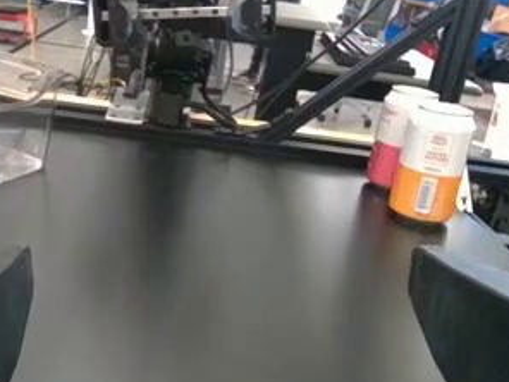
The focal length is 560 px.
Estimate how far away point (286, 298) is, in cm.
44.8
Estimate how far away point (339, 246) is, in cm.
55.0
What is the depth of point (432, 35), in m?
0.747
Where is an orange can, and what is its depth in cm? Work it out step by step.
Location: (442, 121)
Endpoints: (419, 221), (445, 103)
Span in the image = sqrt((445 - 419)^2 + (221 - 103)^2) = 121 px
Real span ≈ 13.5 cm
Distance = focal length * real span / span in the image = 560 * 13.5 / 121 = 62.5 cm
